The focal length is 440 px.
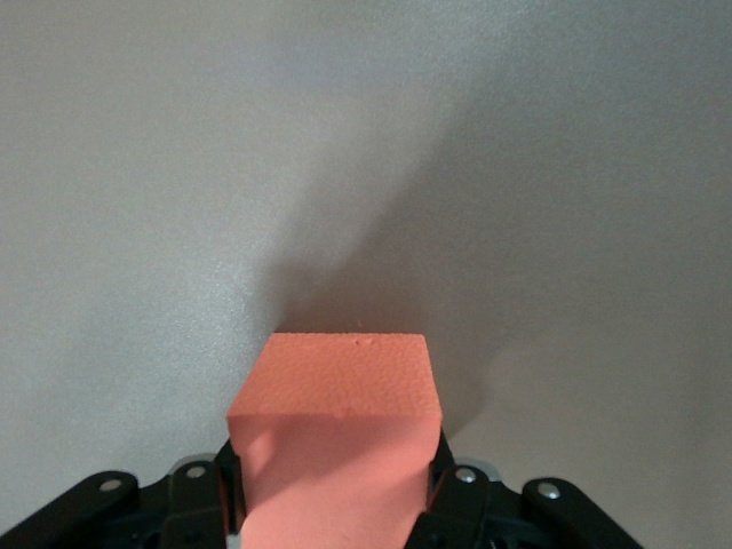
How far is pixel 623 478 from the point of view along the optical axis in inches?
7.55

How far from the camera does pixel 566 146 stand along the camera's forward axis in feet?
0.51

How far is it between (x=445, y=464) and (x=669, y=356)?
0.12m

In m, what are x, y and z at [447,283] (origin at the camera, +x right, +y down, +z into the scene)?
(0.030, 0.001, 0.170)

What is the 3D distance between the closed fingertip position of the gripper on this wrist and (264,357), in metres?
0.05

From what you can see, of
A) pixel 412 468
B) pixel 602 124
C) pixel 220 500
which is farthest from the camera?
pixel 602 124

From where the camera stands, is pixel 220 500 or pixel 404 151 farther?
pixel 404 151

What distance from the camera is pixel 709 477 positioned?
191mm

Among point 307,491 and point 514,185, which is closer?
point 307,491

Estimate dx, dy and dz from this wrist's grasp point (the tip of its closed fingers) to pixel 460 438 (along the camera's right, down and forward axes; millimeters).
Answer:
(49, 6, 24)

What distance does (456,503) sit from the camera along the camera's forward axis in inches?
4.01

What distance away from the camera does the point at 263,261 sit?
17.0 centimetres

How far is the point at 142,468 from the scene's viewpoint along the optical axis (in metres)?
0.20

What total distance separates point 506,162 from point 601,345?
3.26 inches

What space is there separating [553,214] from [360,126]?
0.253ft

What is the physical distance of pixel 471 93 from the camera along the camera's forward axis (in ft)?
0.50

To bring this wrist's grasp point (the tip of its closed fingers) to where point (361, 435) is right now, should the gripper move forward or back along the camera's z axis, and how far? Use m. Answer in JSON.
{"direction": "back", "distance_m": 0.044}

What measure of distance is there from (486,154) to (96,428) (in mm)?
197

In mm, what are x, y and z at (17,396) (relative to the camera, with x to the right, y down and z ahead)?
(-150, 50, 187)

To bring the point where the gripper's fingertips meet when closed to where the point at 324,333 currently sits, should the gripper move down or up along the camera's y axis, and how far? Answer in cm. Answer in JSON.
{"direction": "up", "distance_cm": 4.1}

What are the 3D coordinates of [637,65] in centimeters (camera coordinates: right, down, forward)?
(9.1, -7.3, 14.9)

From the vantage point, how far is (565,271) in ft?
0.55

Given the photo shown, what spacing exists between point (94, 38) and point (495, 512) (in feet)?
0.63

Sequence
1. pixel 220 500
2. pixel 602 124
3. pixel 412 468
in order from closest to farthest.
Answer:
pixel 220 500 → pixel 412 468 → pixel 602 124

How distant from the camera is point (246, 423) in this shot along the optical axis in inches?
4.71

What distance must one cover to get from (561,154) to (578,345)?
7.5 cm

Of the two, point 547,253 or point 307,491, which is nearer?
point 307,491
